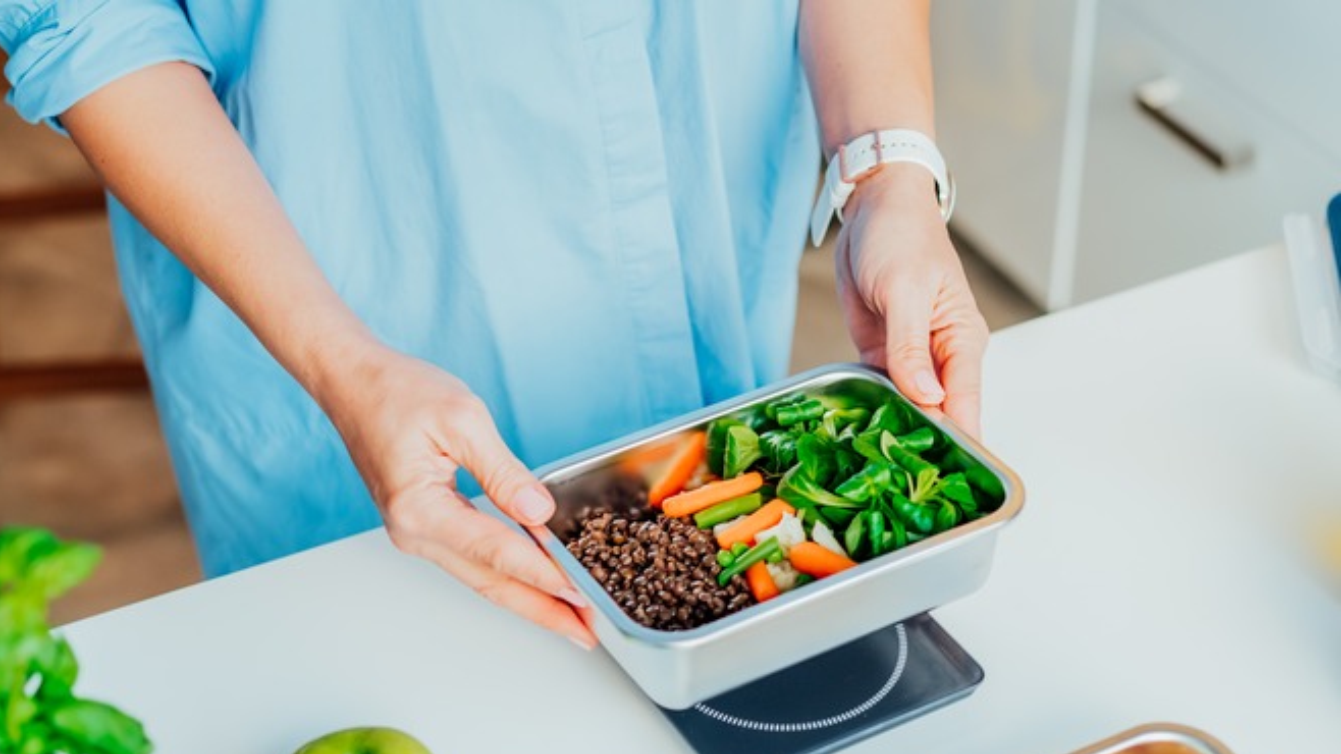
(1) 3 centimeters of clearance, enough for the wristwatch located at <869, 164>? Reply YES or NO.
Solution: NO
(2) Is the wristwatch located at <869, 164> nearer to the camera than the stainless steel lunch box located at <793, 610>, or the other way round?
Solution: the stainless steel lunch box
(3) The stainless steel lunch box located at <793, 610> — real length?
Solution: approximately 18.3 centimeters
(4) Determine the distance from the wristwatch located at <869, 164> to the baby carrot located at <710, 494>.
Solution: approximately 23.7 centimeters
